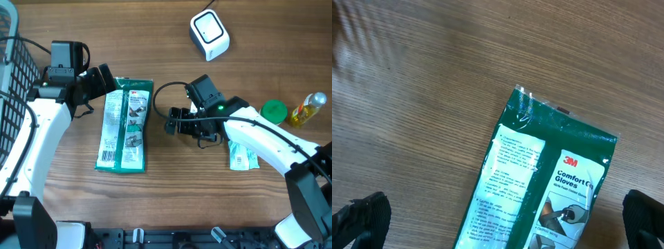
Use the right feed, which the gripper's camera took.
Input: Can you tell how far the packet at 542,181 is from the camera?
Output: about 0.234m
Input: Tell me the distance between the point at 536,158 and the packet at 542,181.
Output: about 0.025m
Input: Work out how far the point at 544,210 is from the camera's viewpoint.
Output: about 0.234m
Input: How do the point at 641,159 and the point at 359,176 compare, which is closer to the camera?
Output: the point at 359,176
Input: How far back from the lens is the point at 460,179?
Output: about 0.233m
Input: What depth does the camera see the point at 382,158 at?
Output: about 0.223m
